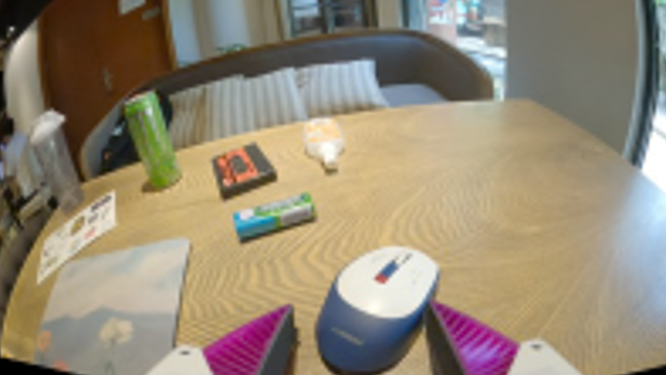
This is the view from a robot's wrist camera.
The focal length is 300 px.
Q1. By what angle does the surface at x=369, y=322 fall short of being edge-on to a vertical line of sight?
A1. ~65 deg

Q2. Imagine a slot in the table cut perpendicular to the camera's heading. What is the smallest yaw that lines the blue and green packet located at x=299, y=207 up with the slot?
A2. ~19 deg

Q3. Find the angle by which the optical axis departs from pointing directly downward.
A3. ~57 deg

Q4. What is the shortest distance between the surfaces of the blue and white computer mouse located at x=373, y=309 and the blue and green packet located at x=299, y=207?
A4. ~0.103 m

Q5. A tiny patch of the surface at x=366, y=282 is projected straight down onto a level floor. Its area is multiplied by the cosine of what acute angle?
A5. ~6 deg

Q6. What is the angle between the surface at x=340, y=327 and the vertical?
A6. ~52 deg

